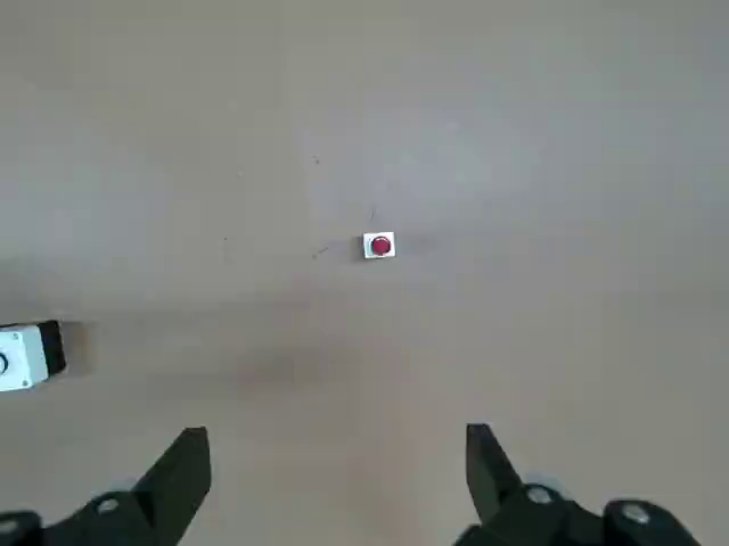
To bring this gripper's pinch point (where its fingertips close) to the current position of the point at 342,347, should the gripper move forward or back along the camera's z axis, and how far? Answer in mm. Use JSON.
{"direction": "forward", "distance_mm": 445}

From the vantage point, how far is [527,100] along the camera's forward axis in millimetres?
567

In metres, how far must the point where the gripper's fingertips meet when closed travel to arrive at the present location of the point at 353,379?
0.460

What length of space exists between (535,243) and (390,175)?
8.50 inches

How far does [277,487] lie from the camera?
622 millimetres

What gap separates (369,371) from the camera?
0.606 meters

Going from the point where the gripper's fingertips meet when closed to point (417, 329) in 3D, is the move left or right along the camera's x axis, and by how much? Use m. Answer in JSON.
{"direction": "right", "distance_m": 0.078}

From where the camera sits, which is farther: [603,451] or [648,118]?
[603,451]

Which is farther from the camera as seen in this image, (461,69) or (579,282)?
(579,282)

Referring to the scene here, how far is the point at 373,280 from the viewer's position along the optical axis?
0.591 meters

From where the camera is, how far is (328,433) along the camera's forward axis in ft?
2.018

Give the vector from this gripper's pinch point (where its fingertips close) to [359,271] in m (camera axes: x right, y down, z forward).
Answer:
(0.000, -0.060, 0.434)

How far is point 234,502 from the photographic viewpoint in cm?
62.4

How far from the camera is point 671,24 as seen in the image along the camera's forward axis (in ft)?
1.835

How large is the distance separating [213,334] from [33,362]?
0.211m

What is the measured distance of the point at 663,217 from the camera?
1.934 feet

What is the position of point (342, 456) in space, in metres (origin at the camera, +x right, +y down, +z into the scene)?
(-0.033, 0.256, 0.619)

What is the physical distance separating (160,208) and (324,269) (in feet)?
0.746

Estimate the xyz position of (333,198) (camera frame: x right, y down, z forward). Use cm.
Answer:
(-4.3, -10.0, 57.7)

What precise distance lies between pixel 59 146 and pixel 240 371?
1.222 feet

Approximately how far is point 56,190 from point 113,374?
254mm

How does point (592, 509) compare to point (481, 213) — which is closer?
point (481, 213)

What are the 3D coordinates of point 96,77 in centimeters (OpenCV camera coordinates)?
(-34.0, -24.9, 55.1)

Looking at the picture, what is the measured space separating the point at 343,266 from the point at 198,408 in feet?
0.923

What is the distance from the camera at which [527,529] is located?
0.085 metres
